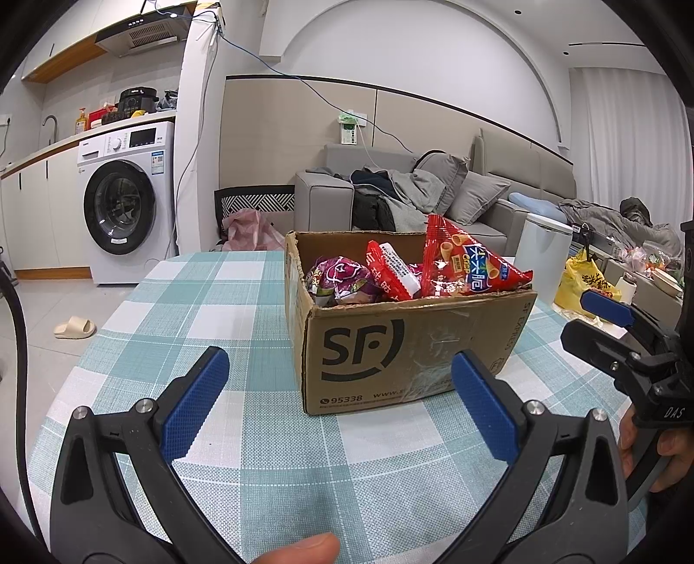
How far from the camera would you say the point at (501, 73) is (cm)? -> ~171.2 centimeters.
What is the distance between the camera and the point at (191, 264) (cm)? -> ~44.1 centimeters.
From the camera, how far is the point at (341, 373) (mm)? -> ~174 millimeters.
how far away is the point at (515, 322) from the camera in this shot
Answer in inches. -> ~7.9 inches.
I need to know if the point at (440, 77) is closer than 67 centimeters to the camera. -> No.
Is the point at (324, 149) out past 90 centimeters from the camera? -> Yes.
